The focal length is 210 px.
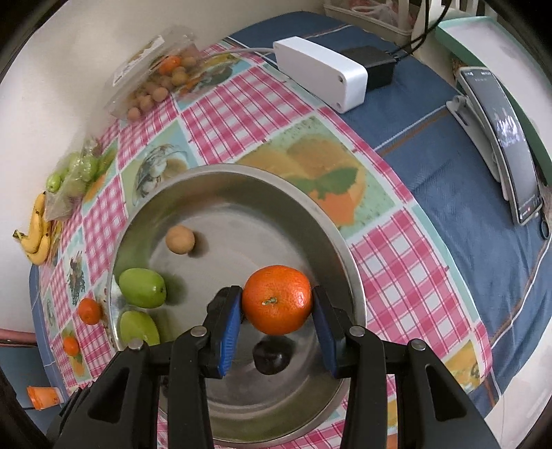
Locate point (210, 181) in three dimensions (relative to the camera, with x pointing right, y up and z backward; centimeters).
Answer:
(-5.0, 4.4, -15.7)

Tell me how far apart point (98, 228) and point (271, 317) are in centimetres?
28.8

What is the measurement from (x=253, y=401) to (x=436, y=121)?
315 mm

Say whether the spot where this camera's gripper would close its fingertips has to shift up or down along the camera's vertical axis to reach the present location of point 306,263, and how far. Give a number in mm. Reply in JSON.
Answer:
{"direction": "up", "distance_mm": 18}

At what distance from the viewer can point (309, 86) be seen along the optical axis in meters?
0.18

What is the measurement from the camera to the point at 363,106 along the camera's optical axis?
0.542 ft

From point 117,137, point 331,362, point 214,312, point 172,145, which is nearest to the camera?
point 331,362

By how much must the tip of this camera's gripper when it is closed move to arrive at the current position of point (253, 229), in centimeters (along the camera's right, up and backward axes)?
(-1.8, 4.3, -3.4)

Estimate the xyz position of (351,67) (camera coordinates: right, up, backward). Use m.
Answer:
(0.063, 0.141, -0.126)

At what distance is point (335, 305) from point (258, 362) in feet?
0.21

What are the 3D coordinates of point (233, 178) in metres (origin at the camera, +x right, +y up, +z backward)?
(-0.031, 0.043, -0.149)

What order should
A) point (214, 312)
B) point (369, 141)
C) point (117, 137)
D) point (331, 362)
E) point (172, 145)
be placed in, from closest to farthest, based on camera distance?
point (331, 362), point (214, 312), point (369, 141), point (172, 145), point (117, 137)

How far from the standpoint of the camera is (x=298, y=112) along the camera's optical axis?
18.0 centimetres

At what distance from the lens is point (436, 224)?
0.13 metres

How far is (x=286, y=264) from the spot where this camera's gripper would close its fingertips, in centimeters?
2.9

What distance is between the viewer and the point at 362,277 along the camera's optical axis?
0.14 metres

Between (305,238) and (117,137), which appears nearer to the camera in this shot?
(305,238)

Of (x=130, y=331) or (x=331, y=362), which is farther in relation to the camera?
(x=130, y=331)

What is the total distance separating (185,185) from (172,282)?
89 mm

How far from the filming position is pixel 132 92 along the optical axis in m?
0.20

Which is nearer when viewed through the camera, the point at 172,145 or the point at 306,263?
the point at 306,263

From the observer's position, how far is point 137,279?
5.99 inches

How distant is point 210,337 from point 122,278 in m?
0.14

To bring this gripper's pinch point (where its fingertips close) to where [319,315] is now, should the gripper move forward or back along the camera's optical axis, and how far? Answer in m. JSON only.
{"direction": "back", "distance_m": 0.034}

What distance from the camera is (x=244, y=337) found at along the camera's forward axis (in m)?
0.15

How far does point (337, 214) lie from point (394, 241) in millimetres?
49

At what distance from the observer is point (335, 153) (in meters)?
0.16
